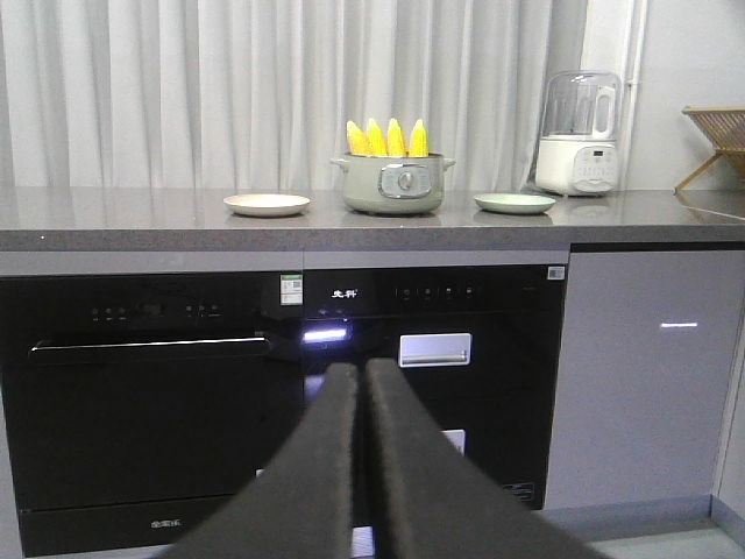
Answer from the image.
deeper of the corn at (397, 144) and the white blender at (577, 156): the white blender
